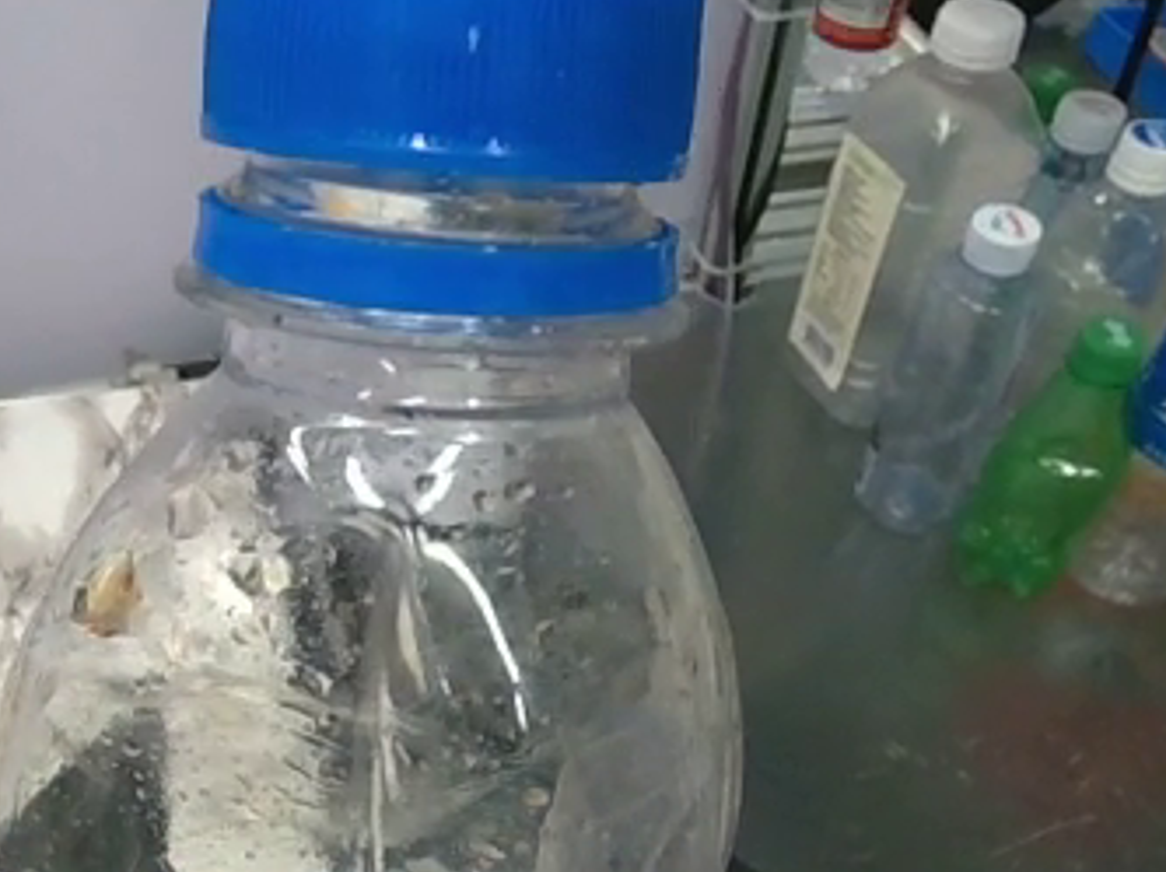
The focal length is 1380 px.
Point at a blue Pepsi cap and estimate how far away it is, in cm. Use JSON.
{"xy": [439, 43], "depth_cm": 7.1}
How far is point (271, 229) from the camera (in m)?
0.077
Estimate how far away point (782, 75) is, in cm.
76.7
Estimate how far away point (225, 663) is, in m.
0.082
